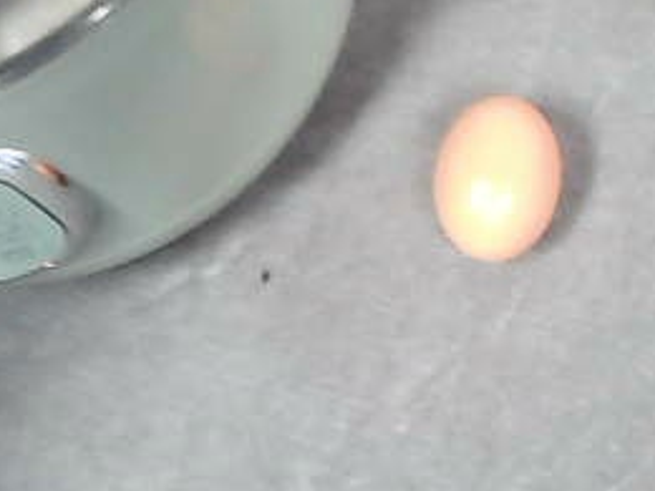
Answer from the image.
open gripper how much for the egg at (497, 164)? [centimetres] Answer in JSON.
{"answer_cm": 4.2}

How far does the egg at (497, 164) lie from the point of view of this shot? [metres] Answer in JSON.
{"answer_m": 0.374}

